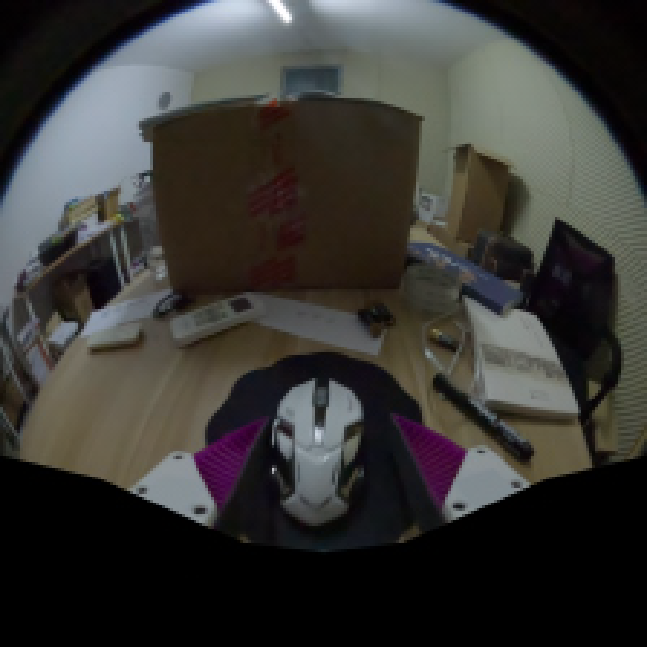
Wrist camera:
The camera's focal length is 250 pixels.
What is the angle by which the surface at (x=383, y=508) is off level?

1 deg

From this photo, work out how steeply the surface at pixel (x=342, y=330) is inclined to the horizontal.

1 deg

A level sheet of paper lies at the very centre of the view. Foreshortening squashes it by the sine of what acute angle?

36 deg

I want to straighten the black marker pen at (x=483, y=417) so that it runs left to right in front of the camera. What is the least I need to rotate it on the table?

49 deg

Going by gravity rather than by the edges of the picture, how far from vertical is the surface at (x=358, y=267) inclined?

2 deg

